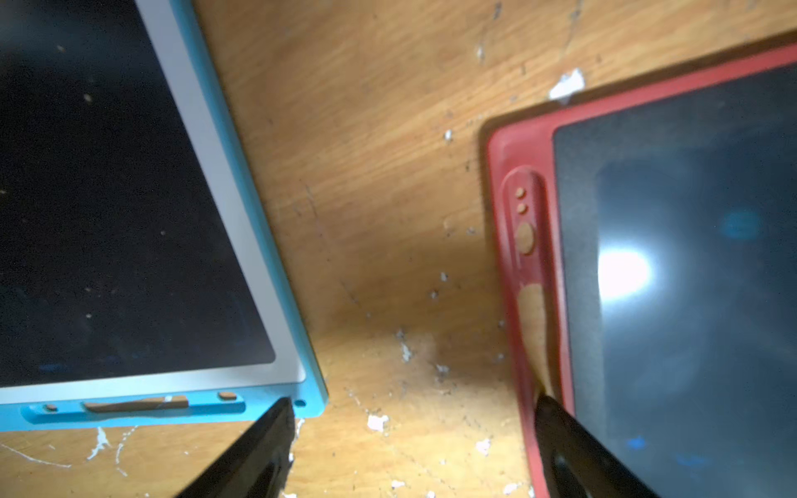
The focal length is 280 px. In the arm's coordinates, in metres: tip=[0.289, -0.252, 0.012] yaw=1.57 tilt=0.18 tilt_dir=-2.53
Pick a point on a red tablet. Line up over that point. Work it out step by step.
Red tablet: pixel (643, 185)
Going straight down, the gripper lands at: (407, 402)
Offset right in the image: about 0.056 m
Offset up in the image: about 0.071 m
Image right, in the arm's axes = (cos(yaw), sin(yaw)) = (cos(1.57), sin(1.57)) = (0.001, 1.000)
Image up, in the arm's axes = (-sin(yaw), cos(yaw)) = (-1.000, 0.001)
Move = offset right * image right + offset up * image up = 0.056 * (0.001, 1.000) + 0.071 * (-1.000, 0.001) = (-0.071, 0.056) m
Target = tip + move = (0.289, -0.252) + (-0.071, 0.056) = (0.218, -0.196) m
Length of the move = sqrt((-0.071)^2 + 0.056^2) = 0.090 m
Lined up to begin with (within 0.02 m)? 0.090 >= 0.02, so no
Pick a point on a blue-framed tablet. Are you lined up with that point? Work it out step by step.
Blue-framed tablet: pixel (153, 329)
Going straight down, the gripper lands at: (407, 402)
Offset right in the image: about -0.090 m
Offset up in the image: about 0.023 m
Image right, in the arm's axes = (cos(yaw), sin(yaw)) = (cos(1.57), sin(1.57)) = (0.001, 1.000)
Image up, in the arm's axes = (-sin(yaw), cos(yaw)) = (-1.000, 0.001)
Move = offset right * image right + offset up * image up = -0.090 * (0.001, 1.000) + 0.023 * (-1.000, 0.001) = (-0.023, -0.090) m
Target = tip + move = (0.289, -0.252) + (-0.023, -0.090) = (0.266, -0.342) m
Length of the move = sqrt((-0.023)^2 + (-0.090)^2) = 0.093 m
Lined up (within 0.02 m)? 0.093 >= 0.02, so no
